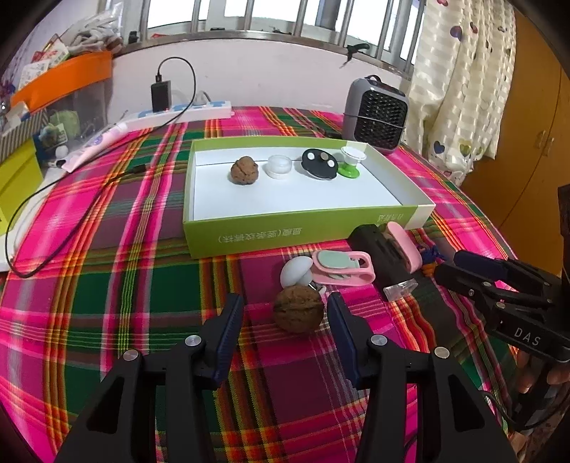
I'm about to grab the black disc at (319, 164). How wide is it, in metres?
Somewhere near 0.047 metres.
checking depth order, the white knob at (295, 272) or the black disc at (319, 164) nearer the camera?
The white knob is closer to the camera.
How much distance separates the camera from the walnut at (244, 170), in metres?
Somewhere near 0.203 metres.
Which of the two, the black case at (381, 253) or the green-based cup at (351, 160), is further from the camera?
That would be the green-based cup.
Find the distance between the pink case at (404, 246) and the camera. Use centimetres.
I'd estimate 16.2 centimetres.
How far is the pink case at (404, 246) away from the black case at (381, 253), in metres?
roughly 0.026 metres
